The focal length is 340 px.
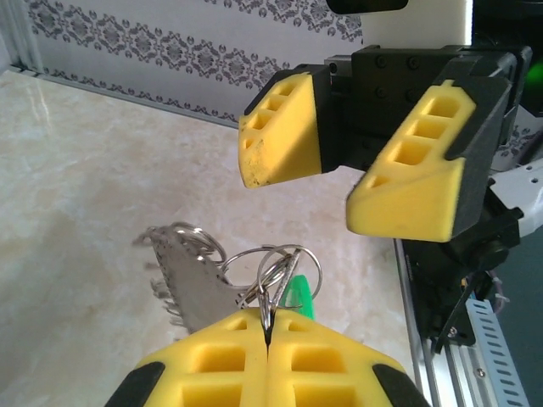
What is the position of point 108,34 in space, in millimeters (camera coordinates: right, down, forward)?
(-294, -320, 615)

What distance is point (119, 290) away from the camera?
0.367m

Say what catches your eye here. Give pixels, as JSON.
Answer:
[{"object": "keyring", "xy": [191, 289]}]

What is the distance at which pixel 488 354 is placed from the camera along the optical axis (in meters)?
0.402

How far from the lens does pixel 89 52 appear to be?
0.644 meters

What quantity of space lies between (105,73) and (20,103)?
7.05 inches

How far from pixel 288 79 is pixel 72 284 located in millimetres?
329

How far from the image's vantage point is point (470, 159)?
0.103 meters

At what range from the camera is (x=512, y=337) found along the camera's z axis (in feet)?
1.409

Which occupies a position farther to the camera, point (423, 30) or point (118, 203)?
point (118, 203)

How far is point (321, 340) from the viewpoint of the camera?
0.073 m

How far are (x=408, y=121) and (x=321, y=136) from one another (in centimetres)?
7.0

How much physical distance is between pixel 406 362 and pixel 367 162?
29.2 cm

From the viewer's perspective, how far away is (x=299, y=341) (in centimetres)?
7.3

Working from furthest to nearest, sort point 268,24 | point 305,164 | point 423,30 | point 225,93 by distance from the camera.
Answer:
point 225,93 → point 268,24 → point 305,164 → point 423,30

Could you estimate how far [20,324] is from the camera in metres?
0.324

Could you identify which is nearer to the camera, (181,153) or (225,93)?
(181,153)

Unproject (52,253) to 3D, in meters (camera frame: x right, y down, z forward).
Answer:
(-0.245, 0.055, 0.379)
